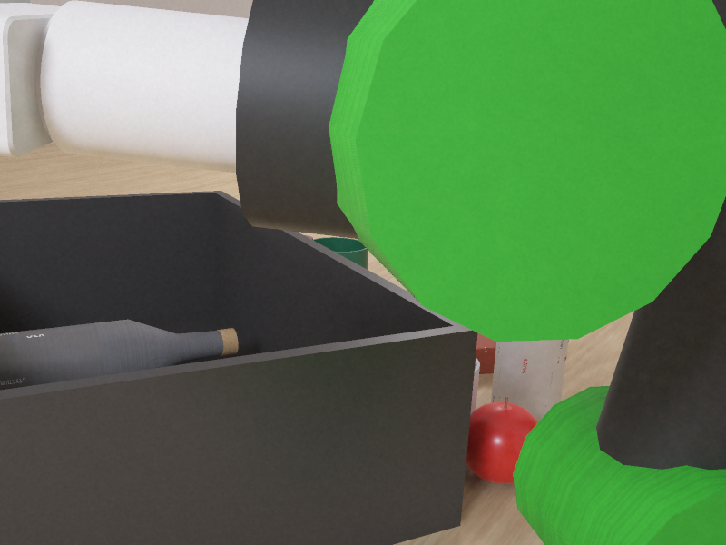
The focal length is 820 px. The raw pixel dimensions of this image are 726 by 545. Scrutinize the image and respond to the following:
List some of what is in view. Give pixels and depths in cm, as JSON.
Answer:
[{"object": "bottle", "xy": [102, 351], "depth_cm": 83.6}]

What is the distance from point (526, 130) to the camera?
0.210 m

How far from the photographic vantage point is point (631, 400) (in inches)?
16.25

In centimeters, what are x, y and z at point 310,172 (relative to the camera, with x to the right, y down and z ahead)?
(-1.5, -2.9, 23.8)

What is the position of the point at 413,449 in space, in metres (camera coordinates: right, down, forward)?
(0.038, 0.134, 0.627)

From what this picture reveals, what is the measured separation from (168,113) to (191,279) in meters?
0.899

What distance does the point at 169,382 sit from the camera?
1.698 feet

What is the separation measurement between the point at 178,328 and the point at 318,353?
558 mm

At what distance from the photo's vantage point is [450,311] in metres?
0.219

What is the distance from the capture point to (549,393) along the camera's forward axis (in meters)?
0.849

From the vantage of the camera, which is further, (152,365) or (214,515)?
(152,365)

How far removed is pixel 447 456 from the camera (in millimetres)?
646

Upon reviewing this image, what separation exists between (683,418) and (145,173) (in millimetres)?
2048

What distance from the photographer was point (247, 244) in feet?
3.350

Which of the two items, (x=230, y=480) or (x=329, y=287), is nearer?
(x=230, y=480)

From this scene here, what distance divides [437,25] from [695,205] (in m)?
0.090

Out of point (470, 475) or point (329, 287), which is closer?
point (470, 475)

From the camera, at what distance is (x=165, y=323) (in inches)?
43.12
